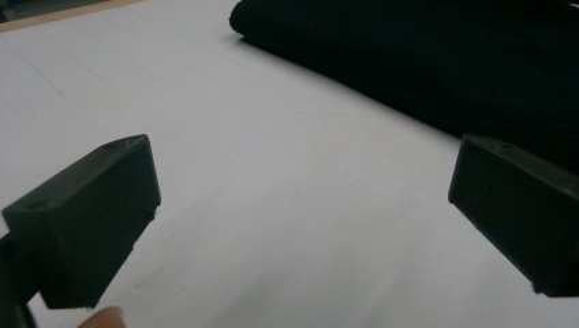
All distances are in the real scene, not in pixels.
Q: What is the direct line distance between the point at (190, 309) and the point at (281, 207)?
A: 62 mm
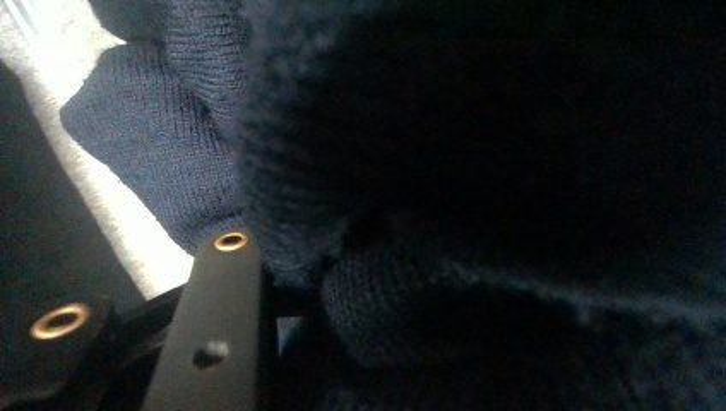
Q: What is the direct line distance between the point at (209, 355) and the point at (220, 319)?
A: 6 mm
